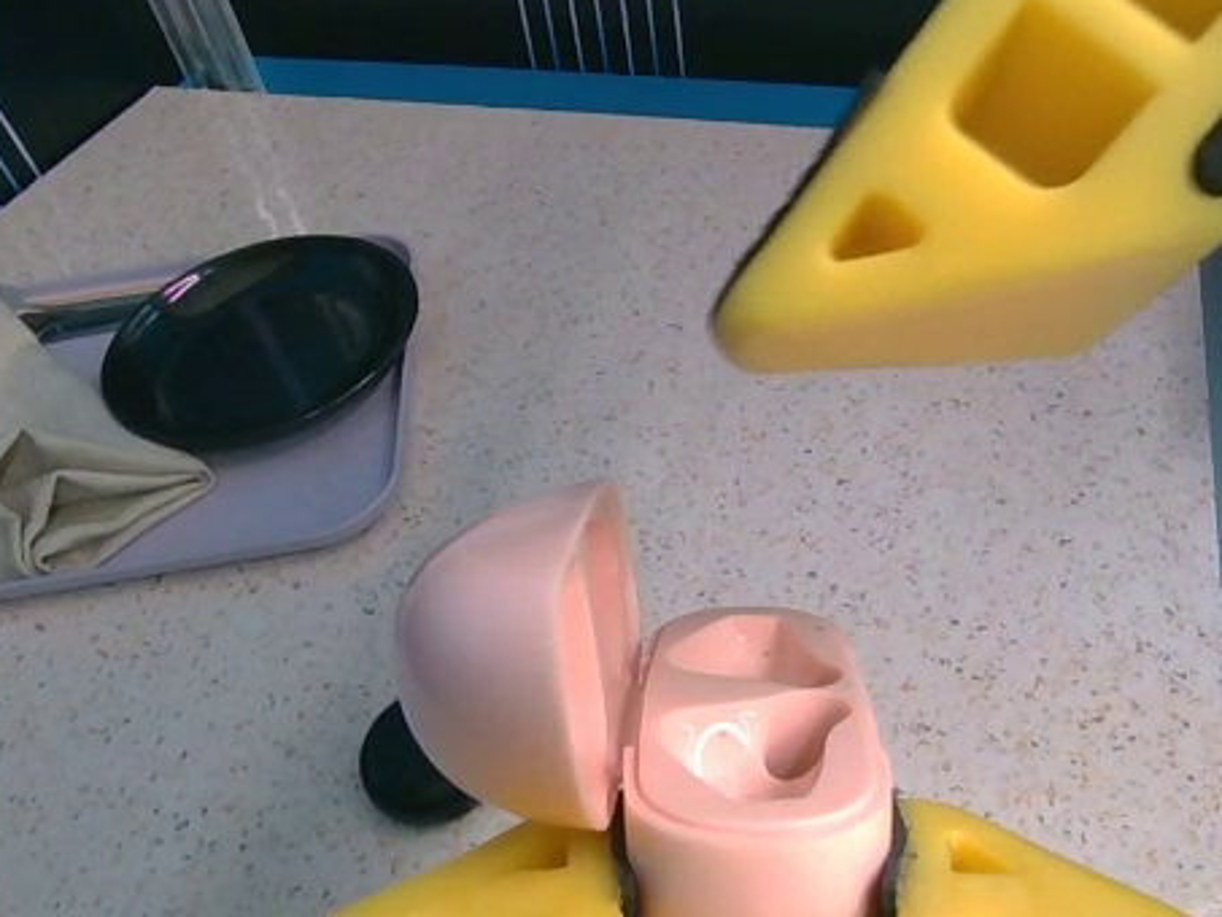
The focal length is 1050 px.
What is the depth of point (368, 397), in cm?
49.3
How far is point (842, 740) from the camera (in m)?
0.081
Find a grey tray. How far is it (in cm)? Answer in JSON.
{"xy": [295, 497], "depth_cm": 45.1}
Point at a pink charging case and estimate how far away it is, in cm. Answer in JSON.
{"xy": [732, 734], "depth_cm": 8.4}
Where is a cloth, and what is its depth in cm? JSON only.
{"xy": [12, 473], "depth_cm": 40.6}
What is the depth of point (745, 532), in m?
0.428
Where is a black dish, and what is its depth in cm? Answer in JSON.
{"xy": [276, 335], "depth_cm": 51.2}
